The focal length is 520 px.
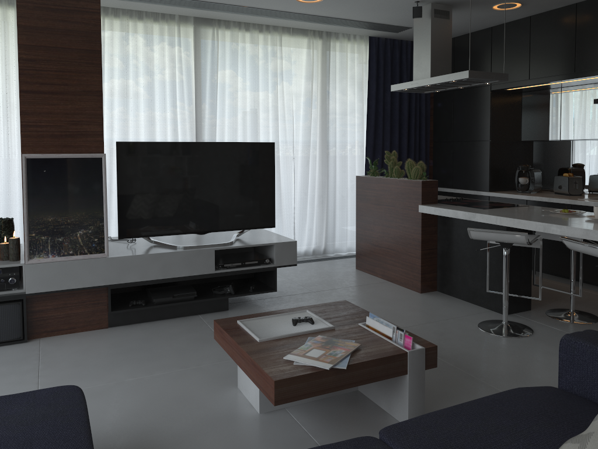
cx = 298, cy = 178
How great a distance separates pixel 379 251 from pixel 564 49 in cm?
254

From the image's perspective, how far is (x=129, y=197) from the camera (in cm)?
373

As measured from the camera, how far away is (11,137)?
4.57 meters

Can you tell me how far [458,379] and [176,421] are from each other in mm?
1468

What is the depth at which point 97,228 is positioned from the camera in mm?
3477

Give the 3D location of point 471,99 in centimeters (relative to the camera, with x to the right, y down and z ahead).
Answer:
(196, -90, 587)

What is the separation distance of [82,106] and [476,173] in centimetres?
422

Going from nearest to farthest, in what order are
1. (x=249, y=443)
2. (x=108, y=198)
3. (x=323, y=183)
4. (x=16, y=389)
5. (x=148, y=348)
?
(x=249, y=443), (x=16, y=389), (x=148, y=348), (x=108, y=198), (x=323, y=183)

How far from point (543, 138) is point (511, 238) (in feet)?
9.15

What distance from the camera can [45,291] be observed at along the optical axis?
3334 mm

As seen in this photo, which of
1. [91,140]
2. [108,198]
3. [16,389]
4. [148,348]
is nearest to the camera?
[16,389]

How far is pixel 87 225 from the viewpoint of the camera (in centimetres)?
345

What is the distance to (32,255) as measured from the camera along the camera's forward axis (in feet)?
10.8

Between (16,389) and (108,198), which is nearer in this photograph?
(16,389)

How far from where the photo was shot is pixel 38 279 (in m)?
3.31

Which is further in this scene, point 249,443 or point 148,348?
point 148,348

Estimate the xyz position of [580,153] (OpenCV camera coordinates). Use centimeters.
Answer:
(295, -26, 541)

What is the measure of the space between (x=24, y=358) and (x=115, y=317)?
65 cm

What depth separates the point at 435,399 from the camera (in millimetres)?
2529

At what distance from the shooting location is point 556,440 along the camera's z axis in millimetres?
1585

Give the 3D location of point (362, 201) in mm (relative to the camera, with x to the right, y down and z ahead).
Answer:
(641, 236, 5174)

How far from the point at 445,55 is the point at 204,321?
316 centimetres

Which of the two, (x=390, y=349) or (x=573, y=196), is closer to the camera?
(x=390, y=349)
